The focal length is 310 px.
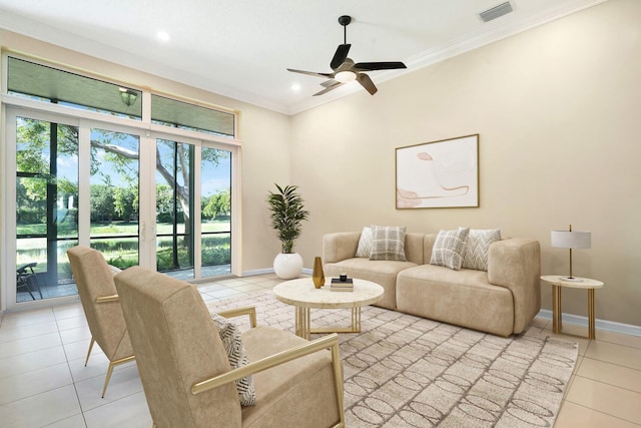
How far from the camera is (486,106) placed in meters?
3.82

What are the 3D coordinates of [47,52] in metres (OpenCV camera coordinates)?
(-3.31, -1.96, 3.79)

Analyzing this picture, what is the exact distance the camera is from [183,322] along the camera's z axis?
951 mm

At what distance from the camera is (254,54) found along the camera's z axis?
14.3 ft

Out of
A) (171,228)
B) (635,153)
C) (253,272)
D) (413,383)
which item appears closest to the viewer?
(413,383)

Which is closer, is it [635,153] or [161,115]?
[635,153]

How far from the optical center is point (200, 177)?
5258mm

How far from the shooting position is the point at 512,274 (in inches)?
110

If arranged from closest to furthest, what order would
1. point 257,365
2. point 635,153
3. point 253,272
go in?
point 257,365 < point 635,153 < point 253,272

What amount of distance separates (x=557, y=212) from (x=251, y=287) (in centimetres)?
409

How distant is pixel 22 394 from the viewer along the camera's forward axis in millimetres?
1975

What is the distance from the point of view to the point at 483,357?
95.9 inches

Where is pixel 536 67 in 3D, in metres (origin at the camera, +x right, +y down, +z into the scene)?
(2.39, -1.62, 3.46)

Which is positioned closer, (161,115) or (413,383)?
(413,383)

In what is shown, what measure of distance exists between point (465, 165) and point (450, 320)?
197 cm

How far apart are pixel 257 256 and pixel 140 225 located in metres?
2.07

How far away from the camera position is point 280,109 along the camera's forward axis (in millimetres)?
6273

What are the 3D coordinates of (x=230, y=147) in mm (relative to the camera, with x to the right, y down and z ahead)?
(-1627, -1200, 5660)

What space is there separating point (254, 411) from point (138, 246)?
4.19m

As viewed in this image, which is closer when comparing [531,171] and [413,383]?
[413,383]

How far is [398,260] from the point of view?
4.09 m

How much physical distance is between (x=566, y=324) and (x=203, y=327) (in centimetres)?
373

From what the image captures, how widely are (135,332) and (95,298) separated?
1020 mm
